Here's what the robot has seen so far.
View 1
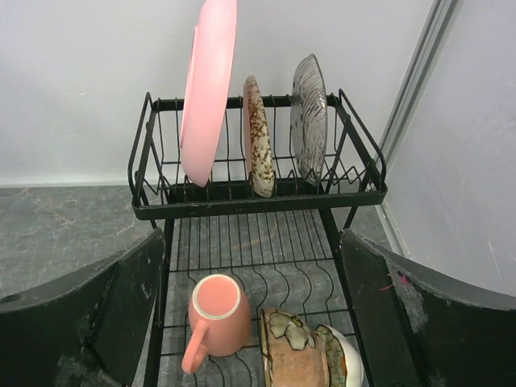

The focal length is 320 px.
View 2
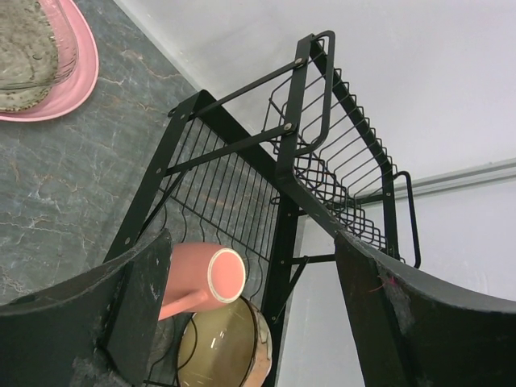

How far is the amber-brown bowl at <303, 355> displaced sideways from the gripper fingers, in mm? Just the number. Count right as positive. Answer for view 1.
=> 51
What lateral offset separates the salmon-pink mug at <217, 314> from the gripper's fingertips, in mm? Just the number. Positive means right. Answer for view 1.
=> -43
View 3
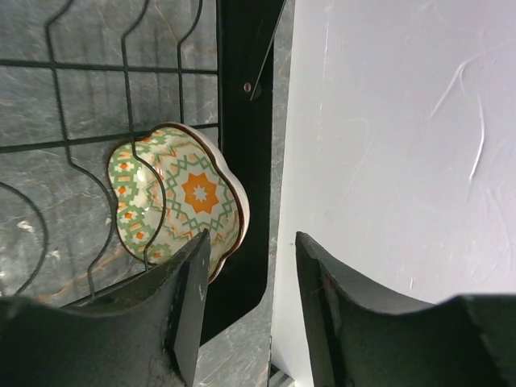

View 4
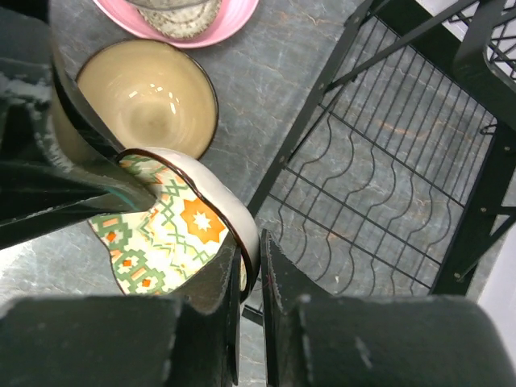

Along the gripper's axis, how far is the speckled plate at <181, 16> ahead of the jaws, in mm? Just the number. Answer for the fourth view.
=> 298
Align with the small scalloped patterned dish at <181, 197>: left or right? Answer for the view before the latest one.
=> left
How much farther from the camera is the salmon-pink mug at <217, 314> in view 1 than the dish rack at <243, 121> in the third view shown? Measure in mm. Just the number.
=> 148
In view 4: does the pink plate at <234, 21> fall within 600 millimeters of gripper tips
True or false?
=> True
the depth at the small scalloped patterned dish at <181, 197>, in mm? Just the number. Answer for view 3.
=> 218
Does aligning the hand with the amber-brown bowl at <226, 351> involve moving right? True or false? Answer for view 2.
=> False
